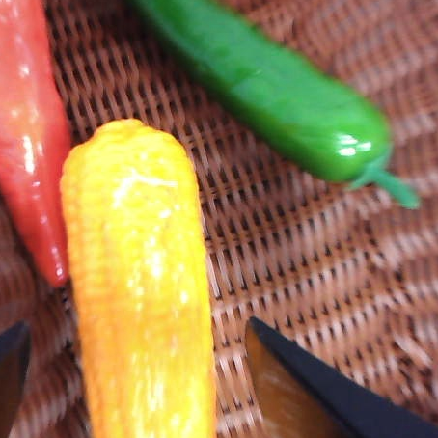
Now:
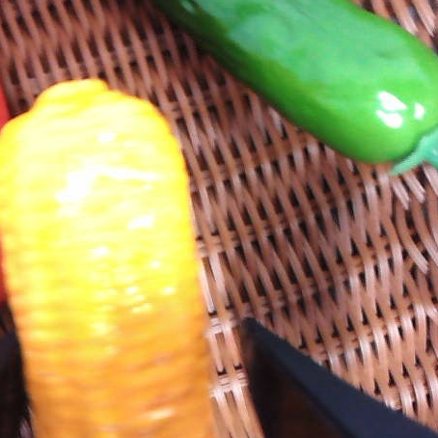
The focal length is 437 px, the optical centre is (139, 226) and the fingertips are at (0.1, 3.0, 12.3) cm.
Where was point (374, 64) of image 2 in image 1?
[332, 112]
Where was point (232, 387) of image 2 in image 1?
[233, 357]
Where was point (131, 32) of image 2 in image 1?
[158, 84]
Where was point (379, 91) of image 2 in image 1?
[337, 131]
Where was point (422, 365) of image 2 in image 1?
[381, 342]
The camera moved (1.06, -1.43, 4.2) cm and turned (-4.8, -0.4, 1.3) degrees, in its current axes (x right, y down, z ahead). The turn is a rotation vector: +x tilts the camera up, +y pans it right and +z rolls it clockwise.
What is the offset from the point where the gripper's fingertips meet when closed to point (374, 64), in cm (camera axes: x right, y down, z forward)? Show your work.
Same point in image 1: (332, 112)
Lens distortion: small
Corrected for the turn = (332, 112) rotated by (4.8, 0.4, -1.3) degrees = (338, 67)
Disparity in x = 338 - 374 = -36 px
Pixels from centre = 338 - 139 = 199 px
Depth = (focal length * move right - pixels from centre * move ahead) / disparity = (437 * 1.06 - 199 * 4.2) / (-36) = (463.22 - 835.8) / (-36) = -372.58 / (-36) = 10.3 cm
Right of the camera = (x - centre x) * depth / focal length = (374 - 139) * 10.3 / 437 = 5.5 cm
Down from the camera = (y - centre y) * depth / focal length = (64 - 226) * 10.3 / 437 = -3.8 cm
From the fingertips = (right, down, depth) - fingertips = (5.5, -3.8, 10.3) - (0.1, 3.0, 12.3) = (5.4, -6.8, -2.0) cm
Between the fingers? no
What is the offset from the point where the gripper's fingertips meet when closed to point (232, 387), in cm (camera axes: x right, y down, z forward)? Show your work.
Same point in image 1: (233, 357)
Lens distortion: small
Corrected for the turn = (233, 357) rotated by (4.8, 0.4, -1.3) degrees = (237, 316)
Disparity in y = 316 - 387 = -71 px
Pixels from centre = 316 - 226 = 90 px
Depth = (focal length * move down - pixels from centre * move ahead) / disparity = (437 * (-1.43) - 90 * 4.2) / (-71) = (-624.91 - 378) / (-71) = -1002.91 / (-71) = 14.1 cm
Right of the camera = (x - centre x) * depth / focal length = (232 - 139) * 14.1 / 437 = 3.0 cm
Down from the camera = (y - centre y) * depth / focal length = (387 - 226) * 14.1 / 437 = 5.2 cm
From the fingertips = (right, down, depth) - fingertips = (3.0, 5.2, 14.1) - (0.1, 3.0, 12.3) = (2.9, 2.2, 1.8) cm
Between the fingers? no
